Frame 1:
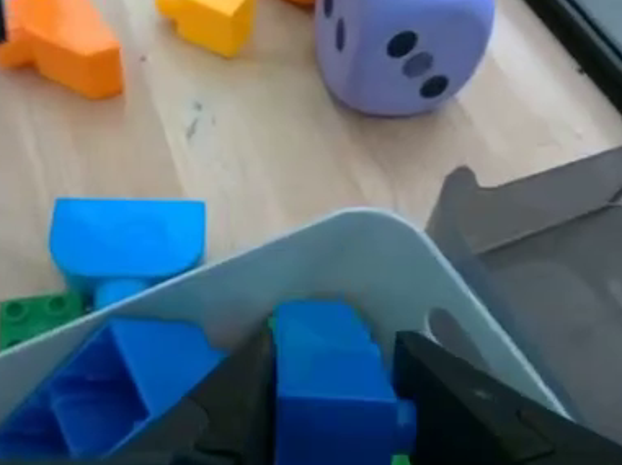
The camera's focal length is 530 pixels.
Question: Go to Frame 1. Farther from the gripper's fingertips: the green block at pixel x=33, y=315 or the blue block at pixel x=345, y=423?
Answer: green block

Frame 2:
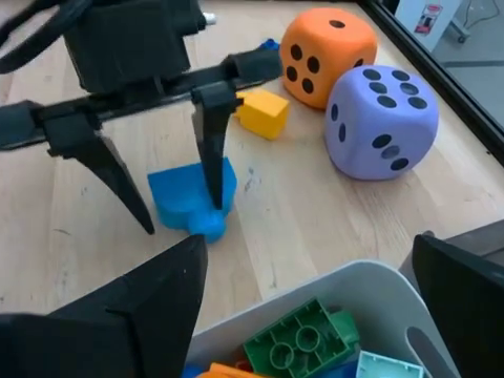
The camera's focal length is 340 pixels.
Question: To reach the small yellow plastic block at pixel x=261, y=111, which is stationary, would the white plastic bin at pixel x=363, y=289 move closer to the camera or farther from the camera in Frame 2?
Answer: farther

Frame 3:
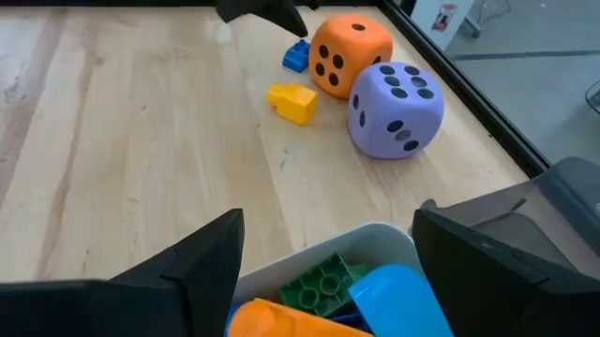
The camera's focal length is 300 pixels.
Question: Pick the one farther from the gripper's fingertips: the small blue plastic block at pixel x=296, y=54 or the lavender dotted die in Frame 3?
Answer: small blue plastic block

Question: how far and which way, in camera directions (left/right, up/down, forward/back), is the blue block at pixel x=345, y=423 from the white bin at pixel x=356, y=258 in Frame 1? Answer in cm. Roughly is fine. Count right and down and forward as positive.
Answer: [-2, +3, -11]

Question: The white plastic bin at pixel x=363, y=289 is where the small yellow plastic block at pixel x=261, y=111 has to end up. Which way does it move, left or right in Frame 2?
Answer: right

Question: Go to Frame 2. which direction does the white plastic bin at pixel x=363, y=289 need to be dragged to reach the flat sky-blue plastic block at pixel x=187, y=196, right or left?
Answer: left

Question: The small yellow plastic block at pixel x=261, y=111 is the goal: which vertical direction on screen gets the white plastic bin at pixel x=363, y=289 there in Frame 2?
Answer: up

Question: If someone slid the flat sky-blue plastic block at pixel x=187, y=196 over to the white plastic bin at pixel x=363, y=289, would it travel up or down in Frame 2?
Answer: down

